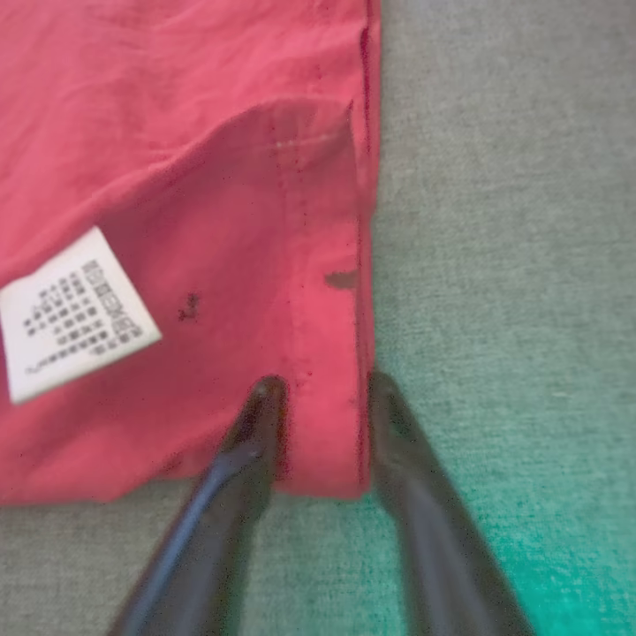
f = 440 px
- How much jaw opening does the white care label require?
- 2.6 centimeters
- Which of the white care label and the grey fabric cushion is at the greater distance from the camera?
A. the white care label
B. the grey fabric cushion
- B.
